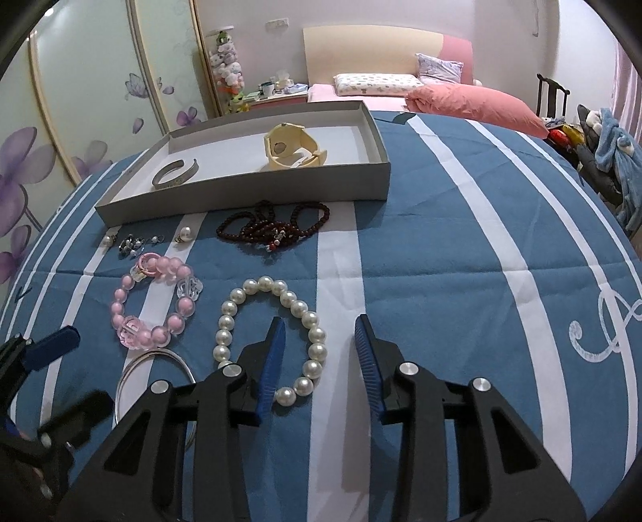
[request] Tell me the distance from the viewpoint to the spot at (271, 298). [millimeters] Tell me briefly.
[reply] From where the picture was taken, the spot at (271, 298) is about 144mm away.
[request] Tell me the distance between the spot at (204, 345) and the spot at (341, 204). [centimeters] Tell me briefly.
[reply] The estimated distance from the spot at (341, 204) to the spot at (204, 345) is 14.2cm.
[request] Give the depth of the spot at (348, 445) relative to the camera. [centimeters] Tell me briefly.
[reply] From where the picture was taken, the spot at (348, 445) is about 8.9cm away.
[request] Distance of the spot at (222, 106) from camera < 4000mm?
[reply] Yes
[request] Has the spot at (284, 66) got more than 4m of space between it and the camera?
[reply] No
